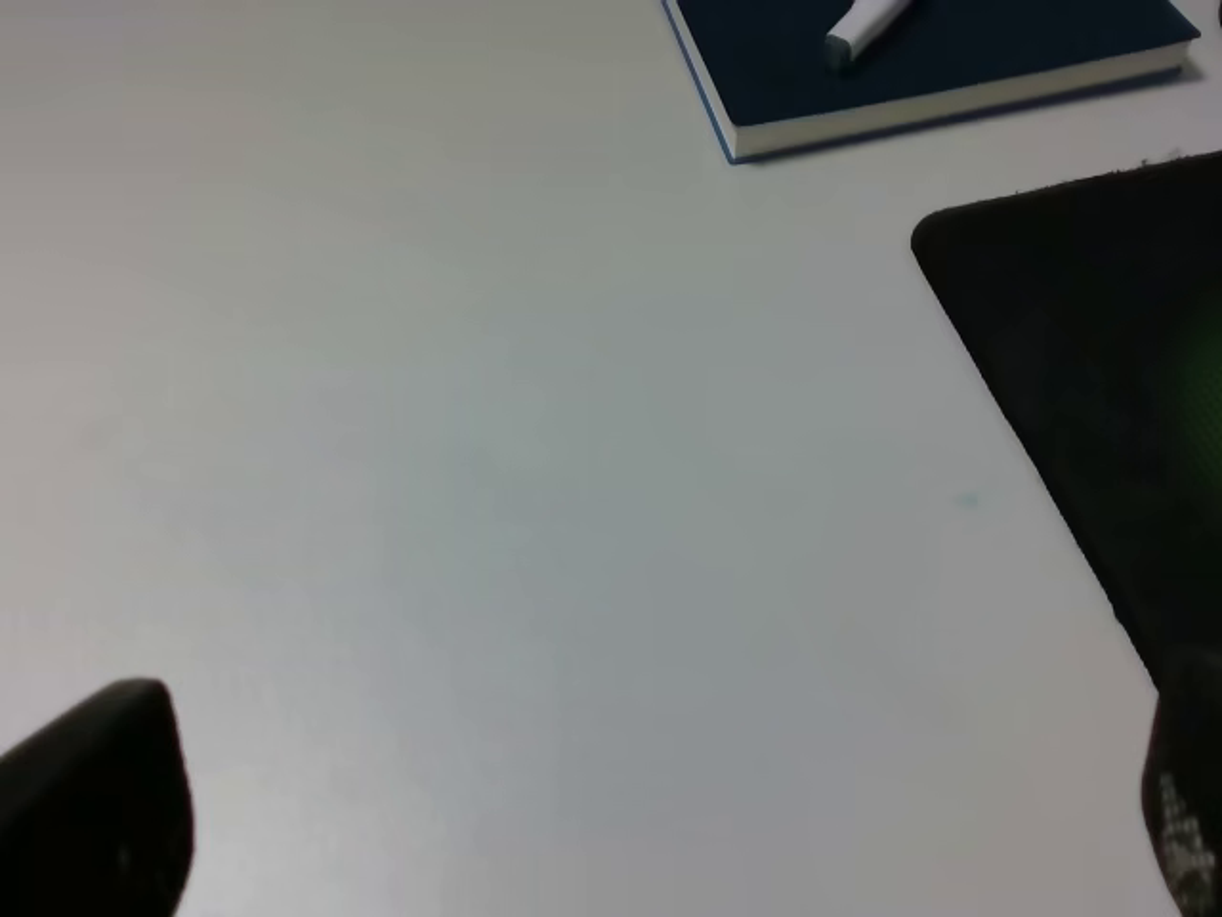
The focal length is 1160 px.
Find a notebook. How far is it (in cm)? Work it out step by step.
Location: (957, 58)
Opposite edges: (695, 81), (1148, 81)
Apparent span = 1148 - 695 = 453 px
Real span ≈ 20.4 cm
Depth = focal length × real span / apparent span = 1160 × 20.4 / 453 = 52.2 cm
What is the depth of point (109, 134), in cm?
52.1
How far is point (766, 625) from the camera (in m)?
0.388
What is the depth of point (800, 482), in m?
0.417
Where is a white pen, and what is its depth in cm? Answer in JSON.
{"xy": [842, 42], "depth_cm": 49.7}
